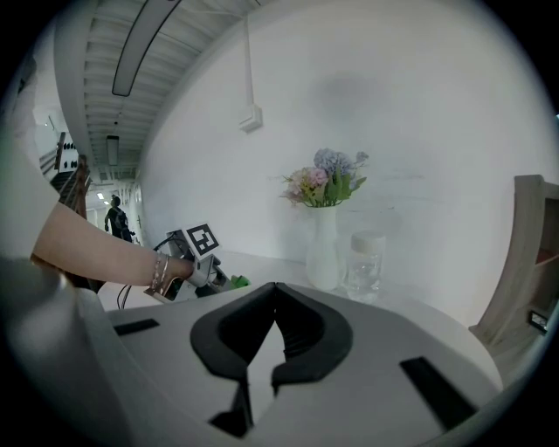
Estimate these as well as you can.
[request] Can you tell how far the spot at pixel (223, 140) is from the camera?
[A] 133.5 cm
[B] 56.8 cm
[C] 204.6 cm
[D] 87.1 cm
[reply] B
[request] how much further back is the spot at pixel (166, 217) compared to the spot at pixel (191, 241)
[A] 47.1 cm
[B] 11.8 cm
[C] 94.1 cm
[D] 23.6 cm
[reply] C
[request] is the camera less than 70 cm away from the spot at pixel (369, 168)
[A] No
[B] Yes
[reply] B
[request] Looking at this photo, what's the depth of the spot at pixel (183, 246)?
[A] 10.3 cm
[B] 21.4 cm
[C] 2.4 cm
[D] 5.0 cm
[reply] B
[request] Estimate the real-world distance between the spot at pixel (344, 280) and the spot at pixel (183, 246).
[A] 178.2 cm
[B] 102.6 cm
[C] 34.1 cm
[D] 59.1 cm
[reply] C
[request] Need depth of the spot at pixel (344, 280) from the camera.
[A] 26.2 cm
[B] 3.3 cm
[C] 13.1 cm
[D] 6.5 cm
[reply] A
